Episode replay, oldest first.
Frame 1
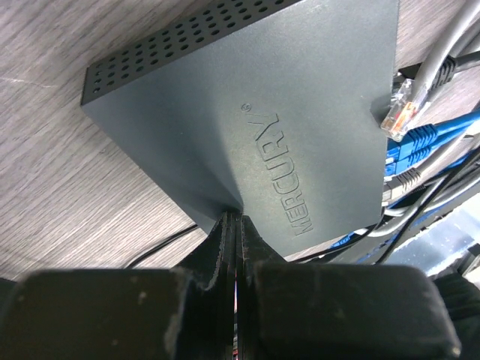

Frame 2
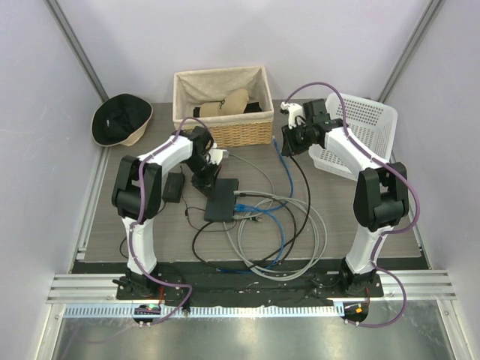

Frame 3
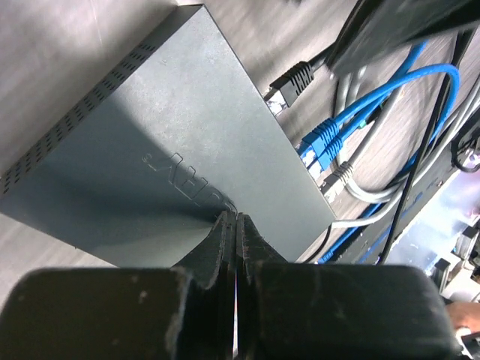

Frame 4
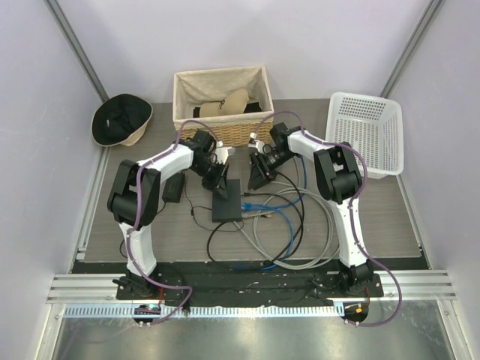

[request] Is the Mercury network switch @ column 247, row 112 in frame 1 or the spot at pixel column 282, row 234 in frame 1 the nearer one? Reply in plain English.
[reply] The closer one is the Mercury network switch @ column 247, row 112 in frame 1.
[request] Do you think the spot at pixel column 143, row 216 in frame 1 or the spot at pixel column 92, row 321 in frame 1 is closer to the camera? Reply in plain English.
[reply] The spot at pixel column 92, row 321 in frame 1 is nearer.
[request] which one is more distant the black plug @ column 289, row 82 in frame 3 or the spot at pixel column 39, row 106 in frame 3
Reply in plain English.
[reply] The black plug @ column 289, row 82 in frame 3 is further.
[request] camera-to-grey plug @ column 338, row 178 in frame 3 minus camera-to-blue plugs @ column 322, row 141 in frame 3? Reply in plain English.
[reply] Close to 3.8cm.
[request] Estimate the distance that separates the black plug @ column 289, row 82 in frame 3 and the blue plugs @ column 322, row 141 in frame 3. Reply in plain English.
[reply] 4.7cm or so.
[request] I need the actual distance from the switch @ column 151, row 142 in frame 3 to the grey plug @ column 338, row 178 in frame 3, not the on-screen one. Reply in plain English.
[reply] Straight line: 14.6cm.
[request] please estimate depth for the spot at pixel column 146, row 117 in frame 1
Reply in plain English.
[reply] It's 9.4cm away.
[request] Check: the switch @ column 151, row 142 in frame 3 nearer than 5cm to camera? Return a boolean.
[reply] false
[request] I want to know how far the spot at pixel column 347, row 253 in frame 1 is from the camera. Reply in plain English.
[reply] Roughly 36.0cm.
